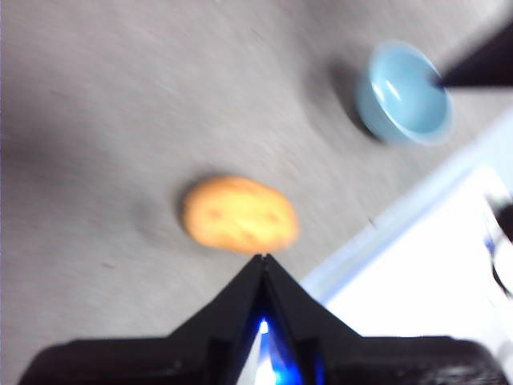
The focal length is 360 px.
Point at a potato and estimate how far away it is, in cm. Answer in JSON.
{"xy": [237, 214], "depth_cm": 28.9}
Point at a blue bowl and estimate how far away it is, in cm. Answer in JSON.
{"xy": [401, 106], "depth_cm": 46.5}
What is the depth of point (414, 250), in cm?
42.0
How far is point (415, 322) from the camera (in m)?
0.391
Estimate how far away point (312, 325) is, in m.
0.082
